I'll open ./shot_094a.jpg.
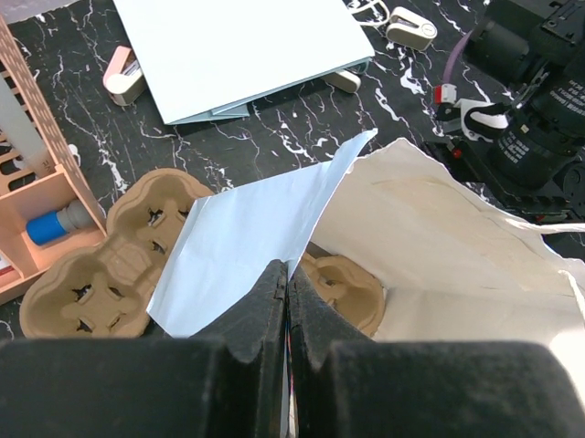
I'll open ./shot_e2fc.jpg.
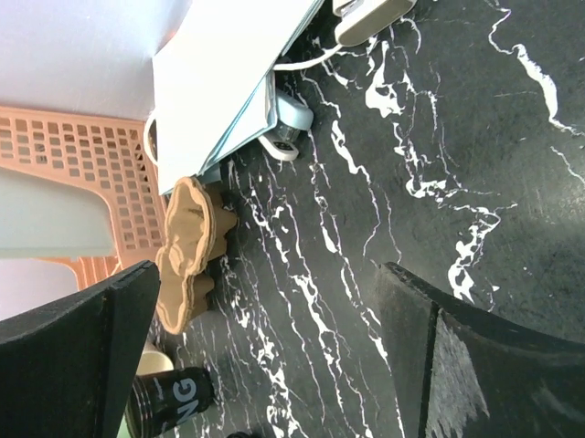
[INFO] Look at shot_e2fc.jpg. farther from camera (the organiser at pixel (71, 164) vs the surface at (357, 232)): The organiser at pixel (71, 164)
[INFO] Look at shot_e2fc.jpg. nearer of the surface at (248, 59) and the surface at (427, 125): The surface at (427, 125)
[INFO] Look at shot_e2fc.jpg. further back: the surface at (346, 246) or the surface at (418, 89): The surface at (346, 246)
